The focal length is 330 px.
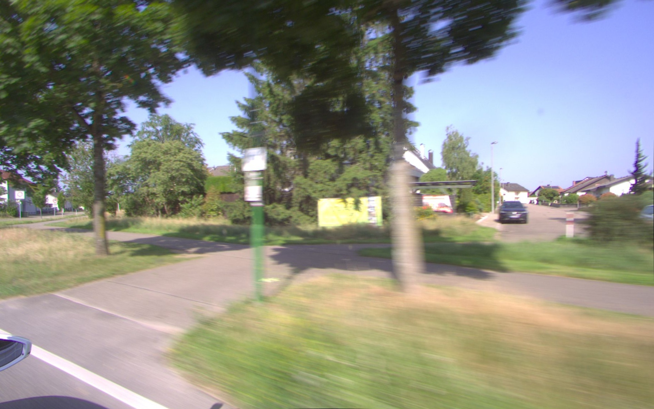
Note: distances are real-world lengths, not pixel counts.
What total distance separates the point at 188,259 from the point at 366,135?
5387mm

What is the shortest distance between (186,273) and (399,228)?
467 centimetres

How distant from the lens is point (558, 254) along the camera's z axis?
7.73 m

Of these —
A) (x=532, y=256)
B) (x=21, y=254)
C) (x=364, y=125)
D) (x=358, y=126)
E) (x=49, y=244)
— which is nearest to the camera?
(x=358, y=126)

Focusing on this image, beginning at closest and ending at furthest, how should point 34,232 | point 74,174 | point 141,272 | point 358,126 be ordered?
1. point 358,126
2. point 141,272
3. point 34,232
4. point 74,174

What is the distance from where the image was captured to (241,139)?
1947cm

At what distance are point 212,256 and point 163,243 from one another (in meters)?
3.61

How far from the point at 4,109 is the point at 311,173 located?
15457 millimetres

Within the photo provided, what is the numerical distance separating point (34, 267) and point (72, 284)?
100 cm

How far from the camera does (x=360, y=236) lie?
14.4 meters

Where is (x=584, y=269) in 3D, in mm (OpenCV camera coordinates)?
(5284, 1154, 6889)

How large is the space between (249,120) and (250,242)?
335 inches

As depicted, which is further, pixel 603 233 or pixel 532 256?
pixel 603 233

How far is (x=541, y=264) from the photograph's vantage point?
286 inches

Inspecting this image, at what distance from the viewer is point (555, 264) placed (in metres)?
7.46

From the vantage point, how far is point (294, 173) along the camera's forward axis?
67.5ft

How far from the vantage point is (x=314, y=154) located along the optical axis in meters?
5.93

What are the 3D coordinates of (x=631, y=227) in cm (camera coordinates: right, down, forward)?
(794, 42, 873)

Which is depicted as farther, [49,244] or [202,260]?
[49,244]

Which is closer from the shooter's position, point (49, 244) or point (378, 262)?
point (378, 262)

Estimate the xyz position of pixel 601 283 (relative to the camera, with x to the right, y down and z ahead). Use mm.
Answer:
(4751, 1217, 5806)

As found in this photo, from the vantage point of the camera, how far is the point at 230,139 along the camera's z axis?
2177 centimetres

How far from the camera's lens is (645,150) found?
29365mm
